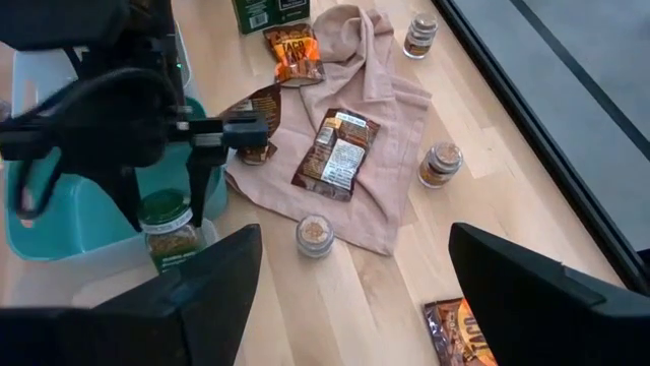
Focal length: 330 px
1. If I tell you to grab whichever is farther left in the image, which do you take, the green-lidded oregano jar seen at x=175, y=239 or the tan-lidded jar seen at x=441, y=164?
the green-lidded oregano jar
2. If you faced the camera, which of your ears, left or right, would be nearer to the tan-lidded jar seen at x=441, y=164?
left
3. If the photo were flipped upside down, which of the green-lidded oregano jar seen at x=175, y=239 or the tan-lidded jar seen at x=441, y=164 would end up nearer the top edge?
the green-lidded oregano jar
